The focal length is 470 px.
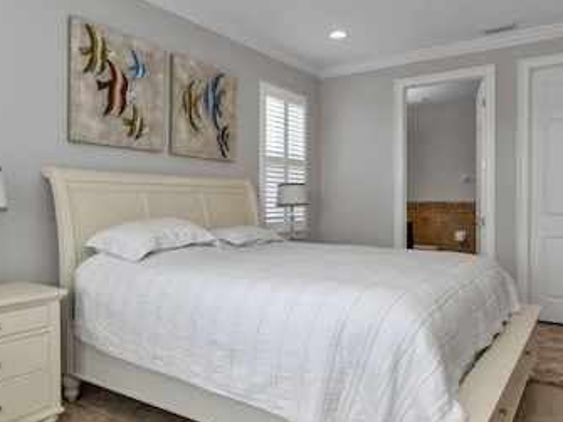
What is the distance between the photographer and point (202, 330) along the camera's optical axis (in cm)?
197

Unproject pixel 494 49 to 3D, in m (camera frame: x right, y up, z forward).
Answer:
(1.99, 1.52, 4.65)

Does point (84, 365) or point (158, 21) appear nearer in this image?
point (84, 365)

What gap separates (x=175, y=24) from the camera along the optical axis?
3594mm

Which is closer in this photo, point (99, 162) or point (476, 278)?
point (476, 278)

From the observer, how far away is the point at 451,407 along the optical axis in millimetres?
1446

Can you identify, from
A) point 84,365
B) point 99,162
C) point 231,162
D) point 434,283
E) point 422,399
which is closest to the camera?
point 422,399

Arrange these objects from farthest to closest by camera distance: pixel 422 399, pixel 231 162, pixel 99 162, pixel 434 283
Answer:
pixel 231 162 > pixel 99 162 > pixel 434 283 > pixel 422 399

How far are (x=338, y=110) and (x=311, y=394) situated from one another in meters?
4.25

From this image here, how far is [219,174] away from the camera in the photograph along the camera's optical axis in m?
4.10

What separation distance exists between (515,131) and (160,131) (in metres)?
3.28

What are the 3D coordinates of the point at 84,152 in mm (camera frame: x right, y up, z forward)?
(-1282, 379, 2939)

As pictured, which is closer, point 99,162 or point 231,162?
point 99,162

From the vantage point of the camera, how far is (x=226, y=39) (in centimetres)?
414

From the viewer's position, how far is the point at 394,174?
16.8ft

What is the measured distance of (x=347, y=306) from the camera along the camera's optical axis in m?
1.68

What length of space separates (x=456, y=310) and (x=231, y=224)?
7.52 ft

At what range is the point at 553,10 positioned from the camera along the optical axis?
13.1 ft

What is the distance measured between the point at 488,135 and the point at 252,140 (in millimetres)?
2239

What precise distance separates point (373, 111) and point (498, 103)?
121 centimetres

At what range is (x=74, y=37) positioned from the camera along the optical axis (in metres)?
2.81

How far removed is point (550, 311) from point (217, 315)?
3789mm

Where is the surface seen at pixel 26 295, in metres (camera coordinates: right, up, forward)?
(-1.20, -0.39, 2.08)
